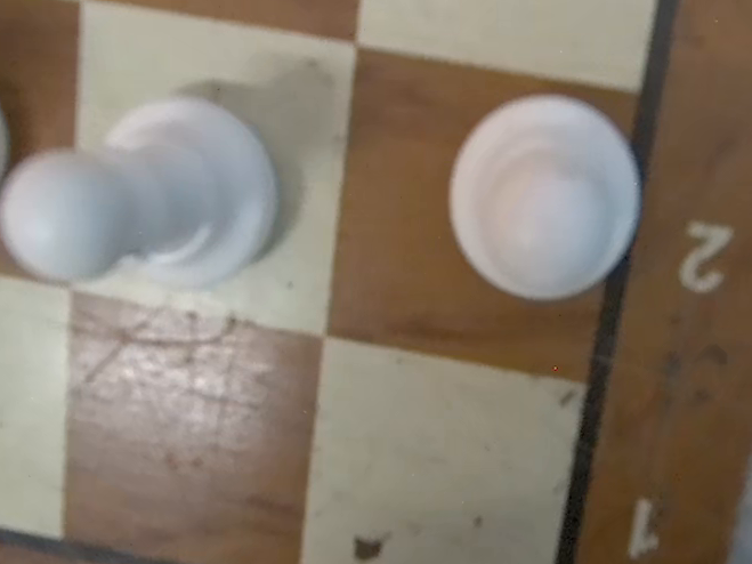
Input: If this photo were mirrored left to right, would the white pawn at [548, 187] end up on the right half?
Output: no
Input: Of left or right, which half of the picture contains the white pawn?
Output: right
